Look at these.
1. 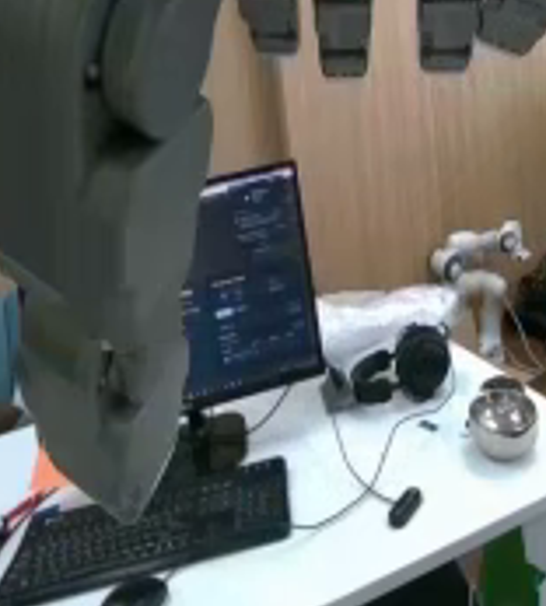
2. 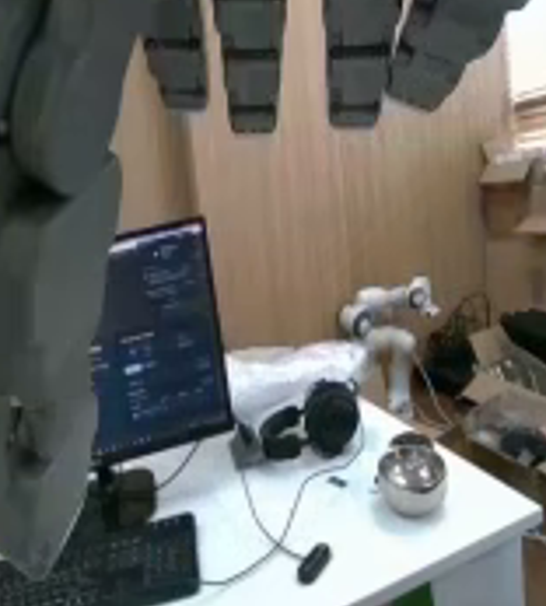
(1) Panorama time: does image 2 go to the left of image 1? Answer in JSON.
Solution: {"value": "no"}
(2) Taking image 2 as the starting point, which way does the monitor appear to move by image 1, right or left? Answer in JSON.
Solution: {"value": "right"}
